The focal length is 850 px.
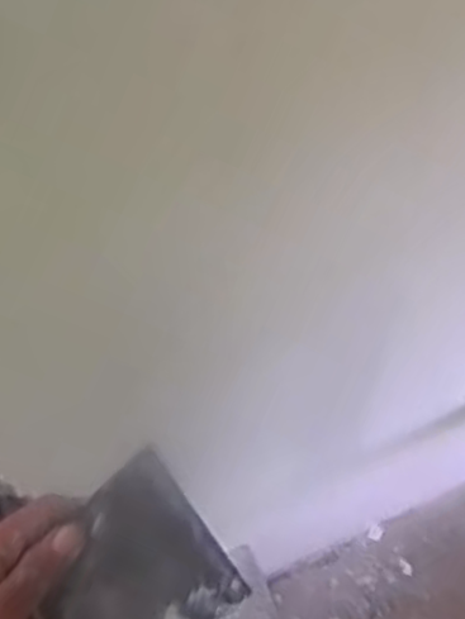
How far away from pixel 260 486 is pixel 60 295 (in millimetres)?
864

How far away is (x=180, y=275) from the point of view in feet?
2.337

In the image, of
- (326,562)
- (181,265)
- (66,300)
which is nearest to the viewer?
(66,300)

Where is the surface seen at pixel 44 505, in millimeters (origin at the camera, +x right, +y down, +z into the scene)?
(-103, 108, 487)

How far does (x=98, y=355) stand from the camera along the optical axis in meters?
0.703

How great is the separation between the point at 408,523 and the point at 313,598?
0.880 feet

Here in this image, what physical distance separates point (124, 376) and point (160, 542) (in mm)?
321

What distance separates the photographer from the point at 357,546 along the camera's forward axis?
193.8cm

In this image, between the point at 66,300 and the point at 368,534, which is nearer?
the point at 66,300

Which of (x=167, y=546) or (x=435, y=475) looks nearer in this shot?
(x=167, y=546)

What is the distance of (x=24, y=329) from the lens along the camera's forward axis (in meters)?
0.626

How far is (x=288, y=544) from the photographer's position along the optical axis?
176.6 centimetres

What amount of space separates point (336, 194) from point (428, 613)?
144.4cm

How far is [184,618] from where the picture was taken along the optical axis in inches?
18.72

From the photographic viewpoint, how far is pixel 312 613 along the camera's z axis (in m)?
1.894

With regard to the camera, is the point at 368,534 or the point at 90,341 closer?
the point at 90,341

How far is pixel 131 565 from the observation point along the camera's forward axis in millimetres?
479

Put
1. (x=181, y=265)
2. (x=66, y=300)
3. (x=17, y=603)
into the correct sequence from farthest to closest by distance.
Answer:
(x=181, y=265)
(x=66, y=300)
(x=17, y=603)

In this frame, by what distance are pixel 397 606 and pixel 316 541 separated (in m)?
0.263

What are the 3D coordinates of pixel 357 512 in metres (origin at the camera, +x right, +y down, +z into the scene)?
(0.281, 0.450, 1.915)

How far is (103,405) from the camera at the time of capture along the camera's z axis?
2.616ft

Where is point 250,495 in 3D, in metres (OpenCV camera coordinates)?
(0.030, 0.298, 1.393)

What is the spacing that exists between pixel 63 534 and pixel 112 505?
0.097 feet
